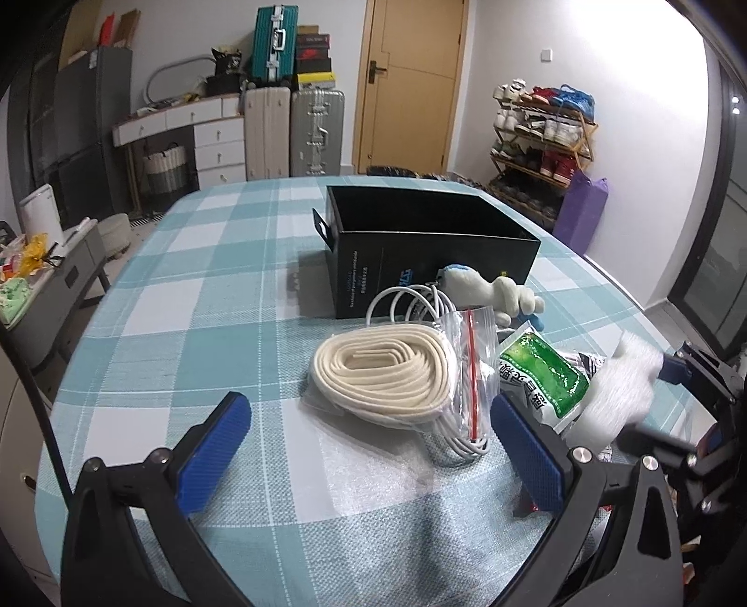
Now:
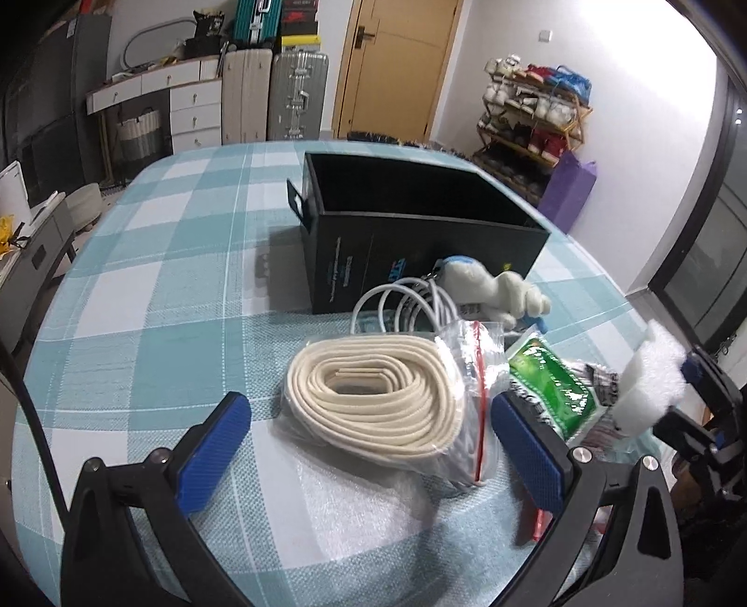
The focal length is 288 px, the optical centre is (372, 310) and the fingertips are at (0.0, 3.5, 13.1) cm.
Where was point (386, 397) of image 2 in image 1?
[392, 369]
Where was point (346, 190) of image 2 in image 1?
[362, 214]
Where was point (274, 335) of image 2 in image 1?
[303, 334]
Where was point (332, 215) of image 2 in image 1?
[349, 233]
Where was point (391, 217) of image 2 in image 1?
[398, 233]
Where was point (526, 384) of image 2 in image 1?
[519, 368]
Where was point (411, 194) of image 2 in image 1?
[421, 219]
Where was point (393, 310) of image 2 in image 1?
[404, 314]
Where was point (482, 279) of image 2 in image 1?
[477, 283]
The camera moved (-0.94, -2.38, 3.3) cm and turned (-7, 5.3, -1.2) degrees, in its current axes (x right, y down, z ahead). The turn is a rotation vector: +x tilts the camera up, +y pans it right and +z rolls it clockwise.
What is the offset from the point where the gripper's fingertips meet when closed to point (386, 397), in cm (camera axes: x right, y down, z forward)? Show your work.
Same point in image 1: (392, 369)
Lens distortion: small
Without the rotation = (392, 369) rotated by (7, -5.3, 1.2) degrees = (364, 333)
Shift in y = 333 - 397 = -64 px
Pixels from centre = 333 - 310 = 23 px
Depth = (focal length × move down - pixels from centre × move ahead) / shift = (288 × (-2.38) - 23 × 3.3) / (-64) = (-685.44 - 75.9) / (-64) = -761.34 / (-64) = 11.9 cm
Right of the camera = (x - centre x) × depth / focal length = (386 - 372) × 11.9 / 288 = 0.6 cm
Down from the camera = (y - centre y) × depth / focal length = (397 - 310) × 11.9 / 288 = 3.6 cm
Offset = (right, down, depth) - fingertips = (0.6, 3.6, 11.9) - (0.0, 3.5, 13.1) = (0.6, 0.1, -1.2) cm
Would the fingertips close on that exact spot? yes
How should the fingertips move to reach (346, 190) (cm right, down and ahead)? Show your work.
Same point in image 1: (362, 214)
Lens distortion: too large to triangulate
Depth by eye ≈ 24.4 cm
Right of the camera ≈ -2.4 cm
Down from the camera ≈ -10.9 cm
Offset = (right, down, depth) - fingertips = (-2.4, -10.9, 24.4) - (0.0, 3.5, 13.1) = (-2.4, -14.4, 11.3) cm
Would the fingertips close on that exact spot? no
